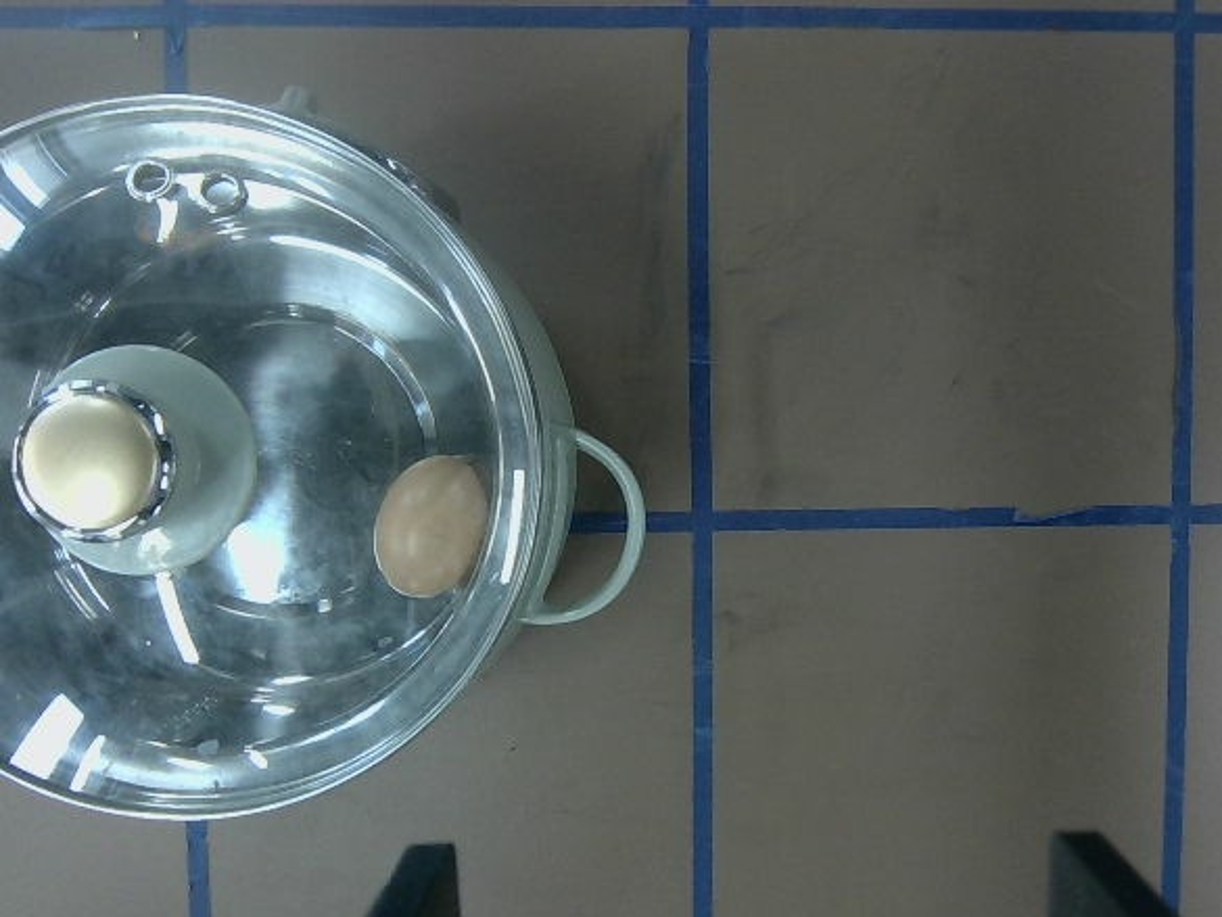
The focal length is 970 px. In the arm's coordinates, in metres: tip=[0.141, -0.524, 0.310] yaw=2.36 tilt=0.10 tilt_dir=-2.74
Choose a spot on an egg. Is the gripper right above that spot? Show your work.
Egg: pixel (433, 510)
Going straight down, the gripper lands at: (677, 623)
Gap right in the image ≈ -0.096 m
Gap up in the image ≈ 0.057 m
Image right, in the arm's axes = (cos(yaw), sin(yaw)) = (cos(2.36), sin(2.36)) = (-0.710, 0.704)
Image up, in the arm's axes = (-sin(yaw), cos(yaw)) = (-0.704, -0.710)
Move = gap right × image right + gap up × image up = -0.096 × (-0.710, 0.704) + 0.057 × (-0.704, -0.710) = (0.028, -0.108) m
Target = tip + move = (0.141, -0.524) + (0.028, -0.108) = (0.169, -0.632) m
Length of the move = √(0.028² + (-0.108)²) = 0.112 m
Lined up (within 0.02 m)? 0.112 ≥ 0.02, so no
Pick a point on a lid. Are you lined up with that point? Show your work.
Lid: pixel (247, 328)
Going straight down, the gripper lands at: (677, 623)
Gap right in the image ≈ -0.166 m
Gap up in the image ≈ 0.129 m
Image right, in the arm's axes = (cos(yaw), sin(yaw)) = (cos(2.36), sin(2.36)) = (-0.710, 0.704)
Image up, in the arm's axes = (-sin(yaw), cos(yaw)) = (-0.704, -0.710)
Move = gap right × image right + gap up × image up = -0.166 × (-0.710, 0.704) + 0.129 × (-0.704, -0.710) = (0.027, -0.208) m
Target = tip + move = (0.141, -0.524) + (0.027, -0.208) = (0.168, -0.732) m
Length of the move = √(0.027² + (-0.208)²) = 0.210 m
Lined up (within 0.02 m)? 0.210 ≥ 0.02, so no
